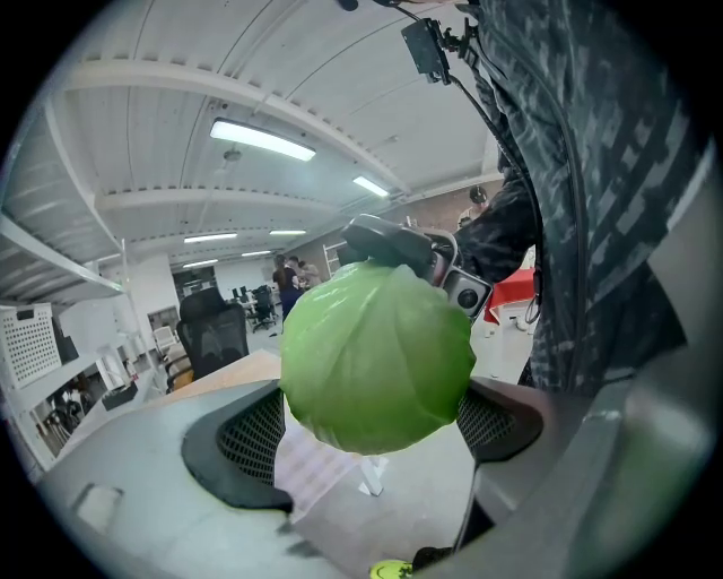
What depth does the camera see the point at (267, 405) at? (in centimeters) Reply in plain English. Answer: Looking through the camera, the point at (267, 405) is about 7.7 cm away.
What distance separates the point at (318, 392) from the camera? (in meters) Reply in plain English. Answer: The point at (318, 392) appears at a camera distance of 0.077 m.
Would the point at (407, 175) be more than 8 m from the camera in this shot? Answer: No.
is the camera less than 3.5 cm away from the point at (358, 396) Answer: No.
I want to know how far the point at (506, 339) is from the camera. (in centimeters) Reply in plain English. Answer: Relative to the camera, the point at (506, 339) sits at a depth of 147.7 cm.
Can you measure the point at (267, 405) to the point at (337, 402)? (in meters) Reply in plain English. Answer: Measured point to point, the point at (267, 405) and the point at (337, 402) are 0.042 m apart.
